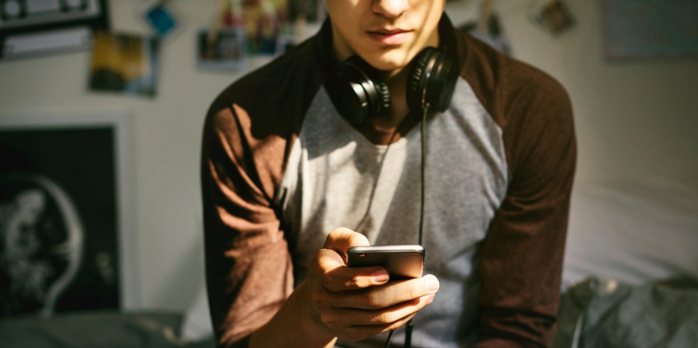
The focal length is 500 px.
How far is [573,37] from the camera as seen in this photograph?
137cm

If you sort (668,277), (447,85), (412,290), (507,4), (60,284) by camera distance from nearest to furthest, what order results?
(412,290), (447,85), (668,277), (507,4), (60,284)

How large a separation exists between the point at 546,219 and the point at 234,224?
1.63 ft

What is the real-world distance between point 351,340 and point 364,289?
9 cm

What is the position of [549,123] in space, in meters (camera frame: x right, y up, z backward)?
(0.32, 0.08, -0.78)

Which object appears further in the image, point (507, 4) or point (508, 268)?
point (507, 4)

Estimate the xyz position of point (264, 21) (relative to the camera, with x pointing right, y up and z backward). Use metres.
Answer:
(-0.25, 0.45, -1.45)

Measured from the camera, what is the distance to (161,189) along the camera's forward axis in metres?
1.57

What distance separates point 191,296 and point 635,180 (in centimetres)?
139

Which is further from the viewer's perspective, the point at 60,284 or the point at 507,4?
the point at 60,284

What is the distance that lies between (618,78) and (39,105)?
173 cm

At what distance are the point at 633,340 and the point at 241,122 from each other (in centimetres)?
76

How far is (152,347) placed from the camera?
3.82ft

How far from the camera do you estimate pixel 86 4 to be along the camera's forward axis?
4.83 ft

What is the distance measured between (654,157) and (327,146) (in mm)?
1094

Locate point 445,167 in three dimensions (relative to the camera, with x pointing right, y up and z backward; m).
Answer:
(0.15, 0.01, -0.79)

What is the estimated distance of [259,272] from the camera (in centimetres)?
76

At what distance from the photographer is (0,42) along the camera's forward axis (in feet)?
4.99

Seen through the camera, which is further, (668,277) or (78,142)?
(78,142)

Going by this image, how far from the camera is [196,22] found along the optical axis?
1463mm

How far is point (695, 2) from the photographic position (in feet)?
4.41

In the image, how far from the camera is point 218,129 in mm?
767

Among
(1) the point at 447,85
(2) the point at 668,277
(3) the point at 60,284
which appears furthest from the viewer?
(3) the point at 60,284
